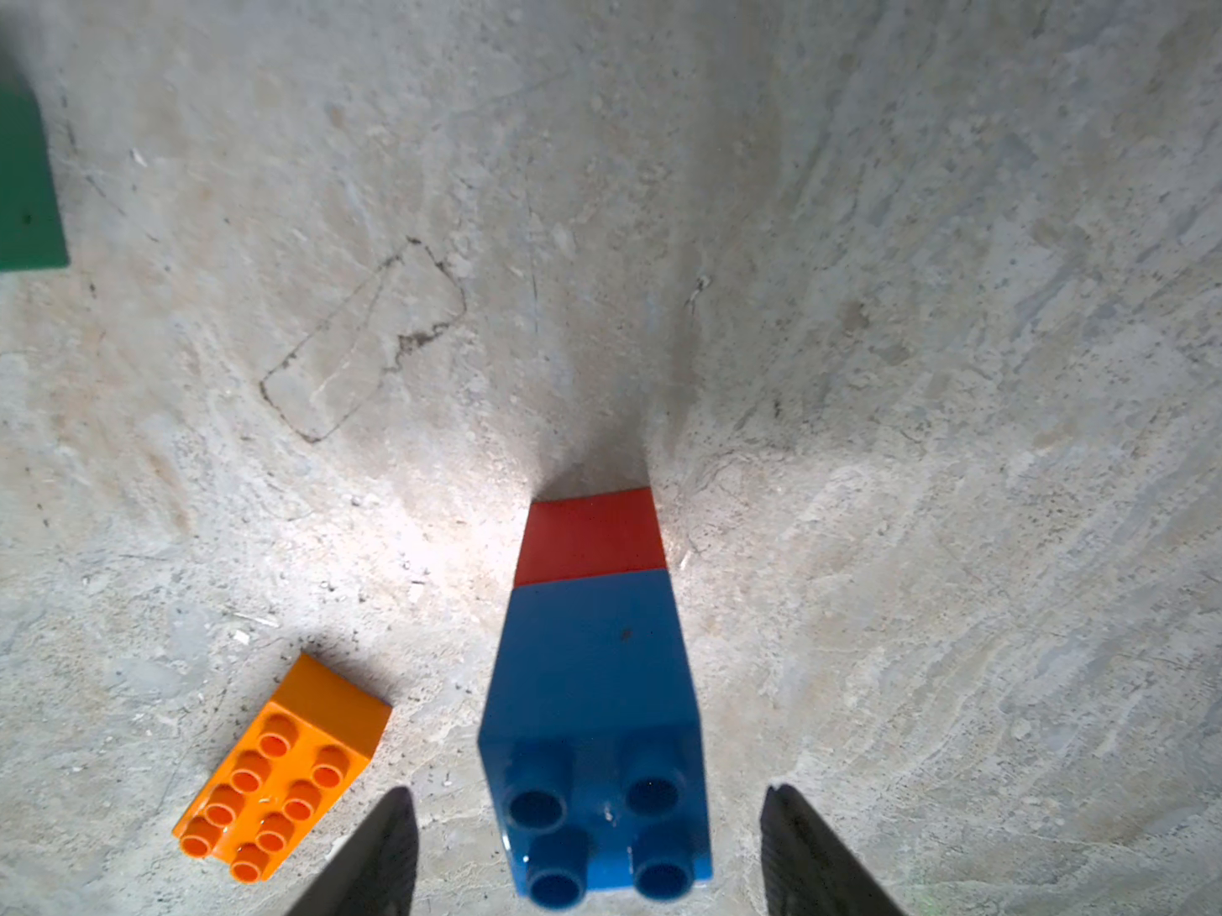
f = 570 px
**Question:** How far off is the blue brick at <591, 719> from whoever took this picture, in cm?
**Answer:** ~8.0 centimeters.

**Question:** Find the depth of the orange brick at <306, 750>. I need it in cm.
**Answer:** ~15.7 centimeters.

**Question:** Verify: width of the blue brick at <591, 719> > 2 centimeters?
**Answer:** Yes.

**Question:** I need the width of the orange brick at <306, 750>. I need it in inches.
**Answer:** ~1.3 inches.

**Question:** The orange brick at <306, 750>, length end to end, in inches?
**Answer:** ~2.6 inches.

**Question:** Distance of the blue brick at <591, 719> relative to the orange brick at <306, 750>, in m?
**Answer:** ~0.116 meters.

